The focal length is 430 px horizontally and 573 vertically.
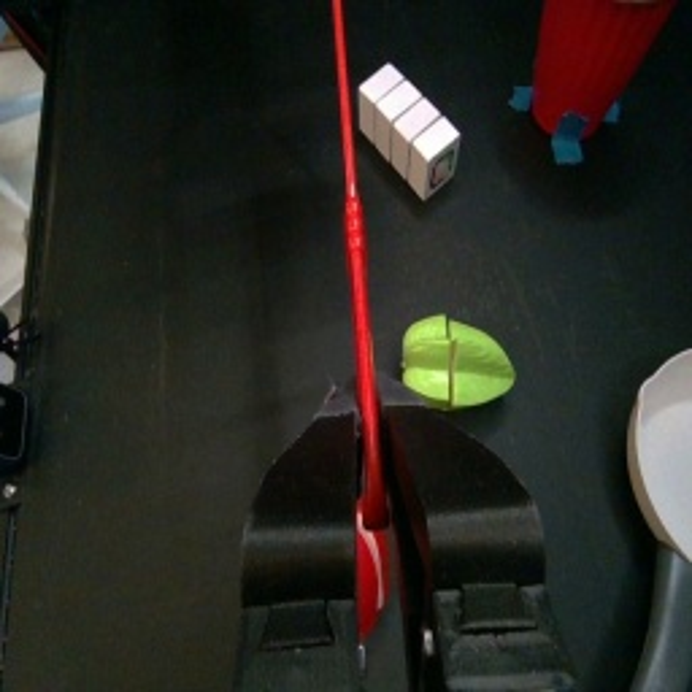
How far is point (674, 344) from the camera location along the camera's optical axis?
1.059 ft

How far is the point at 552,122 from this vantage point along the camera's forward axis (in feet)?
1.33

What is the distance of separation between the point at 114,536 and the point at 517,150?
0.42 meters

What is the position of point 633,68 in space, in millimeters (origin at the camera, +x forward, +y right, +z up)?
(360, 245, 176)

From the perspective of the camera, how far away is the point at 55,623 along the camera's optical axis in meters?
0.27

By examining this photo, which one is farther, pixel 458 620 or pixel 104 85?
pixel 104 85

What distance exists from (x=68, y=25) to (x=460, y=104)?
19.55 inches

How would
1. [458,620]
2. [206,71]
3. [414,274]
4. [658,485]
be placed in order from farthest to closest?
[206,71] > [414,274] > [658,485] > [458,620]

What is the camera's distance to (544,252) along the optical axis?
1.183 ft

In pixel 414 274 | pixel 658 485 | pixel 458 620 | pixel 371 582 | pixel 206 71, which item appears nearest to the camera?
pixel 458 620

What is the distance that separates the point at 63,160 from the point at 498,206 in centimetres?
44.0

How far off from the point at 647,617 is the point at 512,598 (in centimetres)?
25.5

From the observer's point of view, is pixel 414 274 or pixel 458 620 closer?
pixel 458 620

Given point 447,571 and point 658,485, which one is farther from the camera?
point 658,485

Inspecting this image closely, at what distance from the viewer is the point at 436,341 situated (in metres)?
0.29

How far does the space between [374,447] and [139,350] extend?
29.2cm

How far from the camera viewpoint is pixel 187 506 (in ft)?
0.97

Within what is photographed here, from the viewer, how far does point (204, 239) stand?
38.7cm

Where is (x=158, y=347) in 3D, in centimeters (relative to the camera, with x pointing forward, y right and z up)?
(34.6, -15.5, -0.2)

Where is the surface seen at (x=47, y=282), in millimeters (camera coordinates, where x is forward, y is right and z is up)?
(379, -272, 41)

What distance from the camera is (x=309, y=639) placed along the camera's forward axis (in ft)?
0.23

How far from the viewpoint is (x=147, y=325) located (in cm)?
35.4

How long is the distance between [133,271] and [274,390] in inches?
6.41
